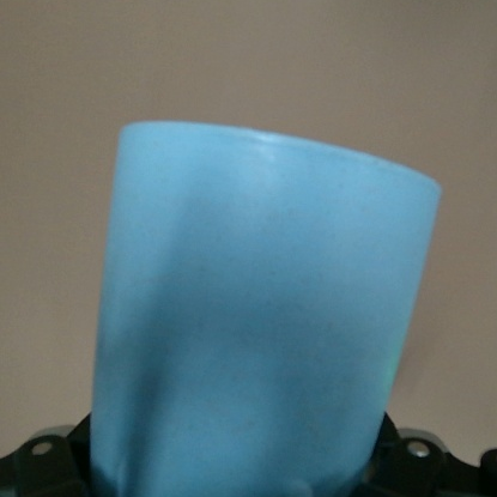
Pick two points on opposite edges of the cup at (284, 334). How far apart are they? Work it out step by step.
Actual size ~ 6.7 cm
Endpoints: (100, 315), (400, 347)
Apparent size = sqrt((400 - 100)**2 + (347 - 315)**2) = 302 px
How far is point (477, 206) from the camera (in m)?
0.483
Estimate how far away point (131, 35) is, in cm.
45.3
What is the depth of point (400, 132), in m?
0.462
